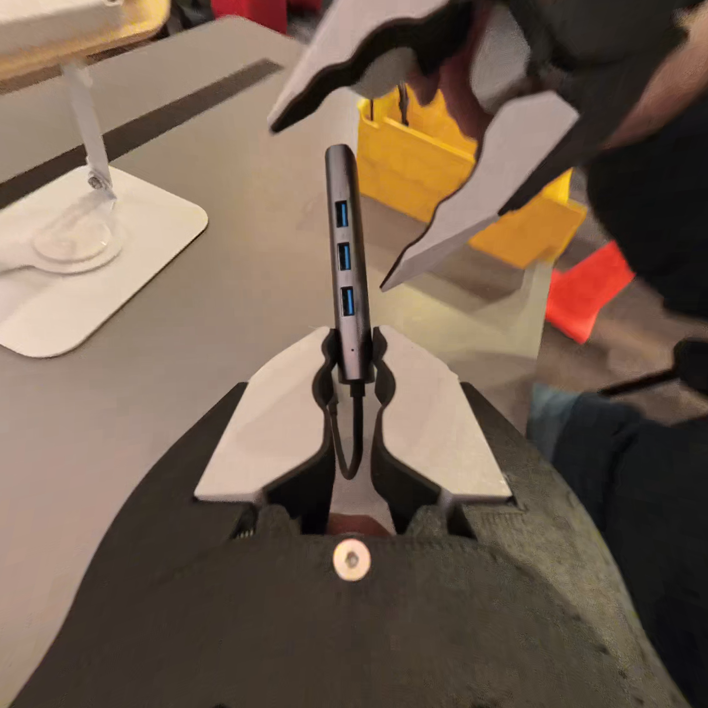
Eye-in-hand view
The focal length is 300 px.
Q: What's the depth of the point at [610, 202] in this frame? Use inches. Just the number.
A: 8.5
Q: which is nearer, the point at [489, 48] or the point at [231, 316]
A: point at [489, 48]
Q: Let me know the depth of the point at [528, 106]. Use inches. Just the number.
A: 4.5
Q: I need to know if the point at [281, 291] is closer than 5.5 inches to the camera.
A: no
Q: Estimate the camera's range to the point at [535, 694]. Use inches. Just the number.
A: 1.4
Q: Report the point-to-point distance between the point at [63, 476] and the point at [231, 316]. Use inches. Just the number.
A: 6.9
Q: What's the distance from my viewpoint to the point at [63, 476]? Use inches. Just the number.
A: 8.5
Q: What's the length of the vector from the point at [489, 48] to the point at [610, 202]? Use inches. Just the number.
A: 6.4
